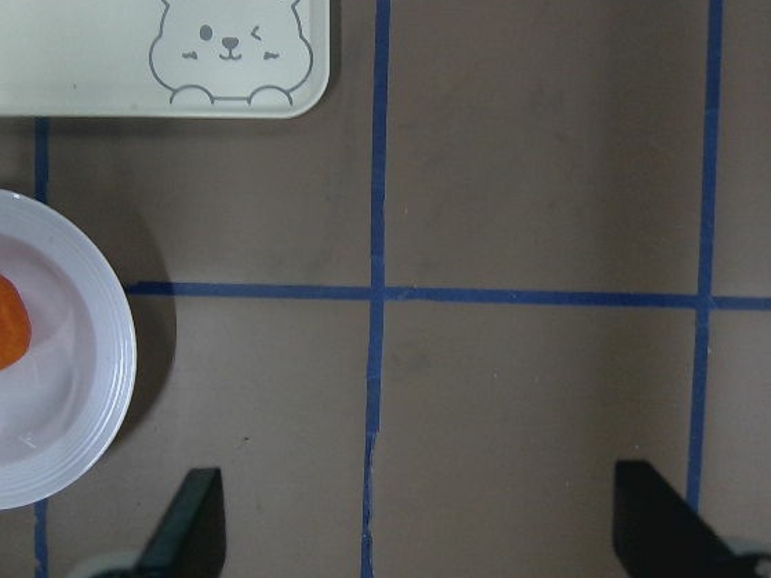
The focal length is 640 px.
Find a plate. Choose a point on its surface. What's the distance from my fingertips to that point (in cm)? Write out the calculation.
Where the fingertips would meet: pixel (414, 478), depth ≈ 16.0 cm
Plate: pixel (13, 436), depth ≈ 46.0 cm
Forward = object depth - fingertip depth = 46.0 - 16.0 = 30.0 cm
Right of the fingertips ≈ -26.6 cm
Down from the fingertips ≈ 7.9 cm
Straight-line distance = √(forward² + right² + down²) = √(30.0² + (-26.6)² + 7.9²) = 40.9 cm
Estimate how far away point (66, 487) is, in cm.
47.7
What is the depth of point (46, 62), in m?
0.456
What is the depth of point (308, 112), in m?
0.459
